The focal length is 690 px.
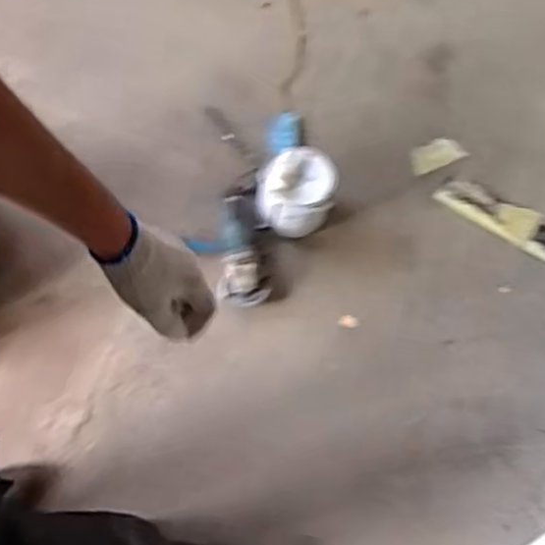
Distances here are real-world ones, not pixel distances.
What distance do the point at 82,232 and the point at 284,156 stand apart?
0.983 m

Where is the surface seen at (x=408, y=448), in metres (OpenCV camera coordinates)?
(0.274, 0.355, 1.392)

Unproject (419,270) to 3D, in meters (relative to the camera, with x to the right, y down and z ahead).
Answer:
(0.328, -0.004, 1.551)

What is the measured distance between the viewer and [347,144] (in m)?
1.688

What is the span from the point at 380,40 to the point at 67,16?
0.798m

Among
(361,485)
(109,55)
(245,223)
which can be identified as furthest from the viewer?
(109,55)

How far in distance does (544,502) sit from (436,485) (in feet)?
0.718

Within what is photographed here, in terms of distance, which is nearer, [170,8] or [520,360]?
[520,360]

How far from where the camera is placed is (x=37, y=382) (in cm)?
139.2

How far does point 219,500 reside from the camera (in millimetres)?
1381

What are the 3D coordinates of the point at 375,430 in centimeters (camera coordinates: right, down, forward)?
(20.9, 32.0, 139.5)

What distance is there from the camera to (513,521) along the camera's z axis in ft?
4.416

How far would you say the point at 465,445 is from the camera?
1.401 meters

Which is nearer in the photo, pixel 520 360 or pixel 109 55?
pixel 520 360

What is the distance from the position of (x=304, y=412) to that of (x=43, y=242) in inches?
25.55

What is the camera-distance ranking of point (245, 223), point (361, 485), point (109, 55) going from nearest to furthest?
point (361, 485) → point (245, 223) → point (109, 55)

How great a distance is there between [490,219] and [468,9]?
0.607m

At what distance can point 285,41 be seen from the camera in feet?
5.834

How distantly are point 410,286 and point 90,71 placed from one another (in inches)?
36.49

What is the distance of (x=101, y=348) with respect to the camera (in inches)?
56.95

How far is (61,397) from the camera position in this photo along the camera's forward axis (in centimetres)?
139.2

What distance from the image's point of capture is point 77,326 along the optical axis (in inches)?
57.03

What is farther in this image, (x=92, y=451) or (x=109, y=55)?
(x=109, y=55)
